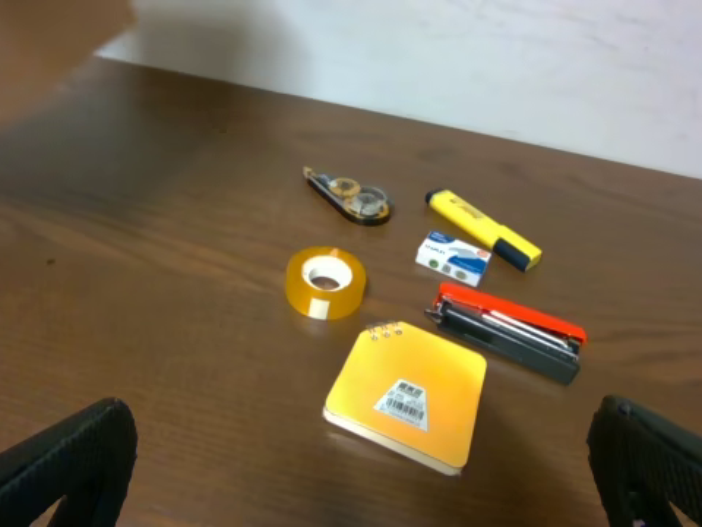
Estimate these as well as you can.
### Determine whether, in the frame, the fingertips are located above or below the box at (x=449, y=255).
below

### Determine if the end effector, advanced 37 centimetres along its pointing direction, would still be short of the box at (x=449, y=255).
no

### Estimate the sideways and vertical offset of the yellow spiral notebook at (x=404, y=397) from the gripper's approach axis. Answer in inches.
right by 1.0 inches / down by 4.3 inches

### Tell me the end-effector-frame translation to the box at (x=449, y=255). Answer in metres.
right by 0.071 metres / down by 0.077 metres / forward by 0.265 metres

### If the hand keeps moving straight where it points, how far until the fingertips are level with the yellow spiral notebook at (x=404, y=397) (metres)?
0.139 metres

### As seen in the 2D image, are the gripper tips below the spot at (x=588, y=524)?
no

